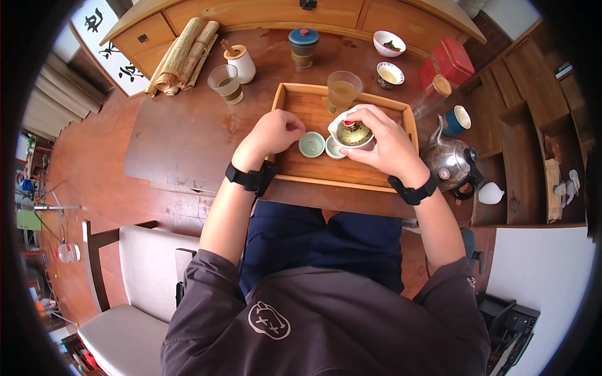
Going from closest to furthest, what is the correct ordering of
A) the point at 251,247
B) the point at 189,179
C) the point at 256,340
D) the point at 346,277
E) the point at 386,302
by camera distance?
the point at 256,340, the point at 386,302, the point at 346,277, the point at 189,179, the point at 251,247

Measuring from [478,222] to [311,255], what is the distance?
172.1 cm

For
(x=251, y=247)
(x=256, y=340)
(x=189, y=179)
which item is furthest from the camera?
(x=251, y=247)

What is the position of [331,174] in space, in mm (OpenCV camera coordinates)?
(56, -46, 436)

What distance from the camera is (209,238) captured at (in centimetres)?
30.8

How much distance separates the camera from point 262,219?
52.9 cm

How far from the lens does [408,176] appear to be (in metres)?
0.281

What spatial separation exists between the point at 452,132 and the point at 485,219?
1441mm

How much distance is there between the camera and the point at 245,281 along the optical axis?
1.550 feet

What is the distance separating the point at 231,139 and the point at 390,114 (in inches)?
17.03

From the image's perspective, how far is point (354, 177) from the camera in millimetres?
437

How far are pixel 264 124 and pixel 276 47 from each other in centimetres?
39.3

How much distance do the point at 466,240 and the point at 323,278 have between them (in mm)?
1135

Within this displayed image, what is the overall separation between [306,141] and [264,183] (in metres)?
0.150

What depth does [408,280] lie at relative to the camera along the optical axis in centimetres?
104.2

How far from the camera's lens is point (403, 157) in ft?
0.897

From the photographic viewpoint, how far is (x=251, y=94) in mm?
459

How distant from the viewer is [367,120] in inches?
10.51

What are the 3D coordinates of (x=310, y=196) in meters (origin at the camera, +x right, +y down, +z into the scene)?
(0.007, 0.006, 0.445)

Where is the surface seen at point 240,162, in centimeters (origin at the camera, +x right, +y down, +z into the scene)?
(-10.7, -5.1, 29.4)

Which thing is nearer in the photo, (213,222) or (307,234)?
(213,222)

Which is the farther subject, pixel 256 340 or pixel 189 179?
pixel 189 179
